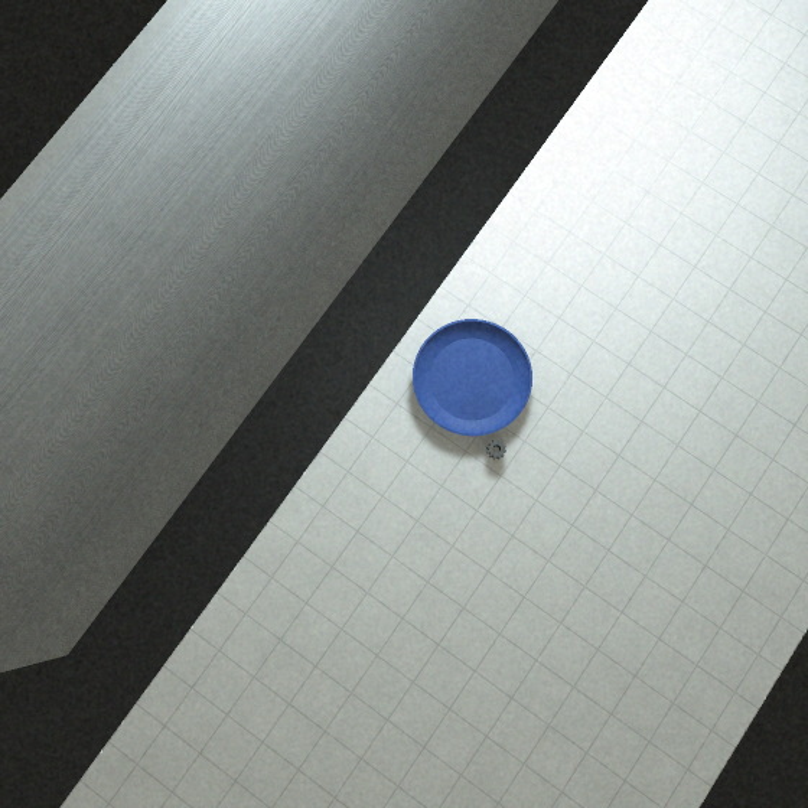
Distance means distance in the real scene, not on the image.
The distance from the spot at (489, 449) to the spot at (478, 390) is 76 mm.
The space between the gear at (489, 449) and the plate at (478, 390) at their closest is 8 mm.
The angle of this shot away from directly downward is 11°.
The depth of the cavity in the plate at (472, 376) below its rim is 13 mm.
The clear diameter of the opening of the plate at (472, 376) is 140 mm.
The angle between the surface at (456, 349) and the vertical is 89°.
